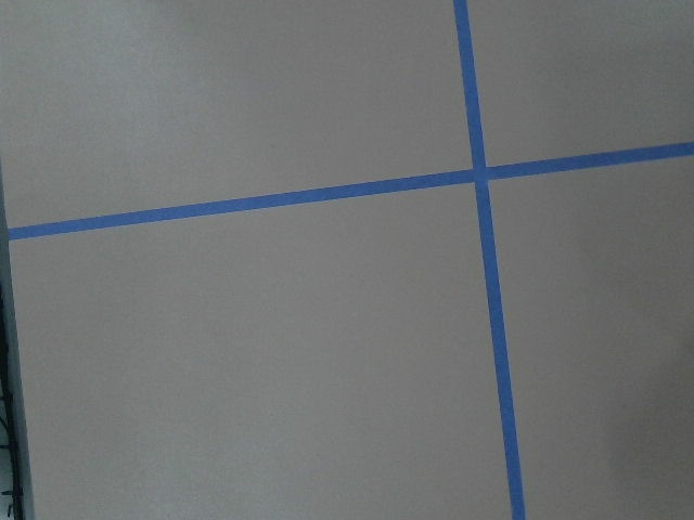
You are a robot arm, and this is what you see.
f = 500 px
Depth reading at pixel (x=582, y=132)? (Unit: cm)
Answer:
37.6 cm
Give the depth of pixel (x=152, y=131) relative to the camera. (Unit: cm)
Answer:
41.6 cm
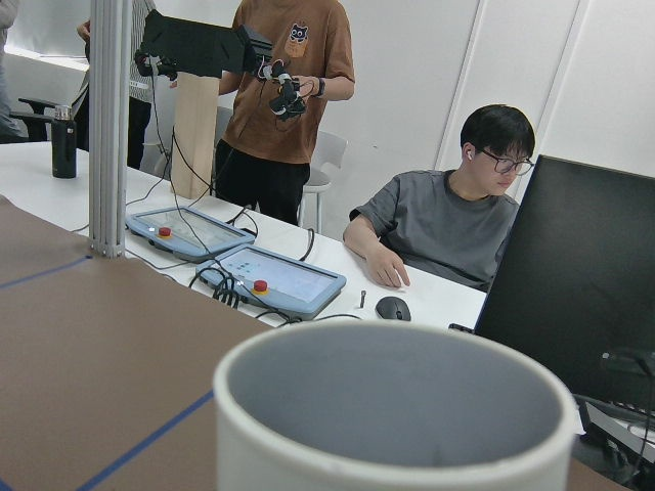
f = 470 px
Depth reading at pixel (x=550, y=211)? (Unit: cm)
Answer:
58.0 cm
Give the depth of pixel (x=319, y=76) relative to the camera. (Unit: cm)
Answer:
187.5 cm
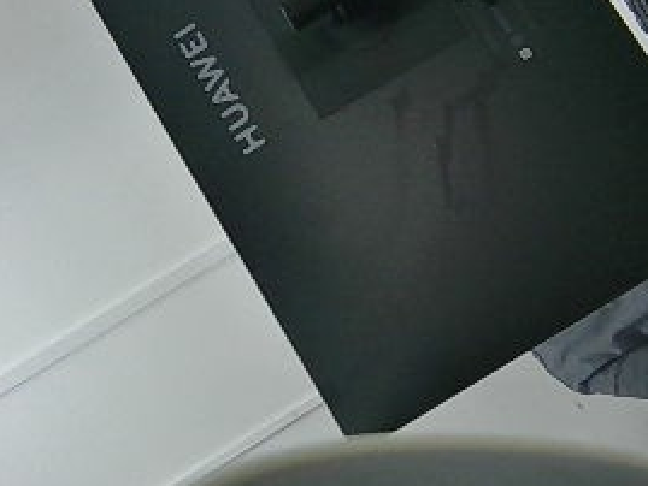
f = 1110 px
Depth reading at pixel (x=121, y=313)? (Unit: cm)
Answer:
259.5 cm
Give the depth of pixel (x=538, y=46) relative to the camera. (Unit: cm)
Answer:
77.2 cm
